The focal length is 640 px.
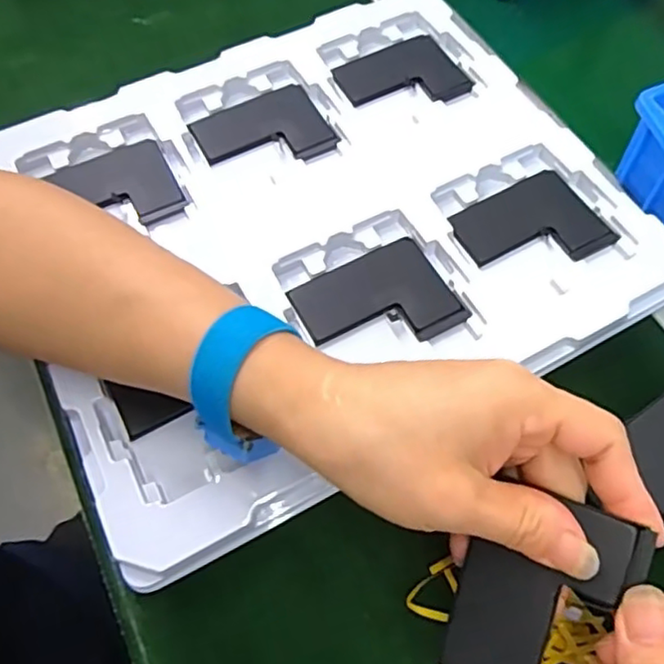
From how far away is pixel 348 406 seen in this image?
22.7 centimetres

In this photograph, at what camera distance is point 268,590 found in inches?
11.23

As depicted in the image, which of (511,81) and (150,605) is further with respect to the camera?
(511,81)

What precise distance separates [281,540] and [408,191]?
0.20 meters

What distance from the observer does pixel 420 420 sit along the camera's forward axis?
0.705ft

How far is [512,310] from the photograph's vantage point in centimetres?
33.0

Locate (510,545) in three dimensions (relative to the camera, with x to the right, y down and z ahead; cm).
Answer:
(6.2, 7.4, 22.4)

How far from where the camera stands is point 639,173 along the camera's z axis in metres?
0.37

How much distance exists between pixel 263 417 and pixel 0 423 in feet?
3.31

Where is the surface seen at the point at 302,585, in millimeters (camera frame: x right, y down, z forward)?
(-13, 111, 286)

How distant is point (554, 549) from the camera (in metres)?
0.22

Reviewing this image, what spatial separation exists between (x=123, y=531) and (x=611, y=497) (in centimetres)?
19.5

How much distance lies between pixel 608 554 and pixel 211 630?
165 millimetres

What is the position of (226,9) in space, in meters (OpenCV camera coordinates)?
(-0.078, -0.240, 0.465)

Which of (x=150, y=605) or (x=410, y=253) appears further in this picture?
(x=410, y=253)

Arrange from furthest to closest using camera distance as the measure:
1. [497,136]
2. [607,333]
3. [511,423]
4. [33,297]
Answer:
[497,136], [607,333], [33,297], [511,423]

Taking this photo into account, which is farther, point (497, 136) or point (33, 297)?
point (497, 136)

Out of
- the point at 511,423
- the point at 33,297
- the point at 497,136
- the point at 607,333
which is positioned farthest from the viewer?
the point at 497,136

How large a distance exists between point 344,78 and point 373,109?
0.111 ft

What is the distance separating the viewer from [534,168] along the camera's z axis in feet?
1.24

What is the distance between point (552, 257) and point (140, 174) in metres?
0.24

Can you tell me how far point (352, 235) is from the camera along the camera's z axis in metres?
0.35

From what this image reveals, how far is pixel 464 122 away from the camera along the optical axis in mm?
390
